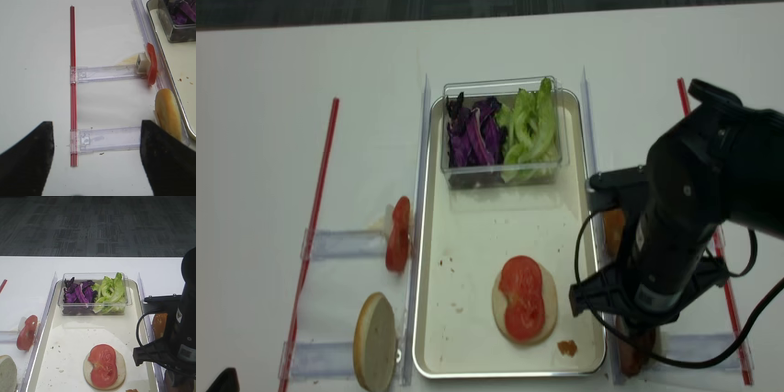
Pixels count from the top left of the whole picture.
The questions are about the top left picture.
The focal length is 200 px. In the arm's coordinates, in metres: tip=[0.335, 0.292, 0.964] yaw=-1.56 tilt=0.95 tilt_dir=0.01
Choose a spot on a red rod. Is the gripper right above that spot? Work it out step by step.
Red rod: pixel (73, 81)
Spot straight below the gripper: (96, 182)
Error right in the image ≈ -0.040 m
Error up in the image ≈ 0.159 m
Image right, in the arm's axes = (cos(yaw), sin(yaw)) = (cos(-1.56), sin(-1.56)) = (0.011, -1.000)
Image up, in the arm's axes = (-sin(yaw), cos(yaw)) = (1.000, 0.011)
Move = error right × image right + error up × image up = -0.040 × (0.011, -1.000) + 0.159 × (1.000, 0.011) = (0.159, 0.042) m
New position = tip + move = (0.335, 0.292) + (0.159, 0.042) = (0.494, 0.334) m
Length of the move = √(0.159² + 0.042²) = 0.164 m
Lined up (within 0.02 m)? 0.164 ≥ 0.02, so no
